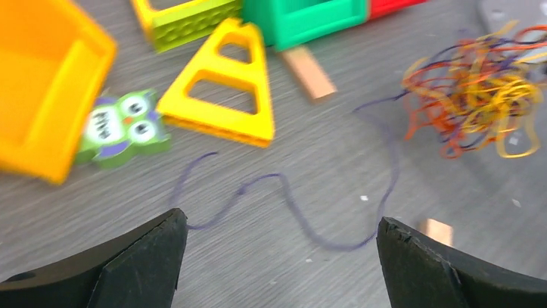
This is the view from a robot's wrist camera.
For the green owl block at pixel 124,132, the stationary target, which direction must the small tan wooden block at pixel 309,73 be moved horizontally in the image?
Left

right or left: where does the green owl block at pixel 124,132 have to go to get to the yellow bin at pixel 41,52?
Left

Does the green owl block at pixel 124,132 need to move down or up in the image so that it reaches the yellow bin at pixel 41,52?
Up

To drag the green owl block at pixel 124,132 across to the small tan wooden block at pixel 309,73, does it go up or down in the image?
Up

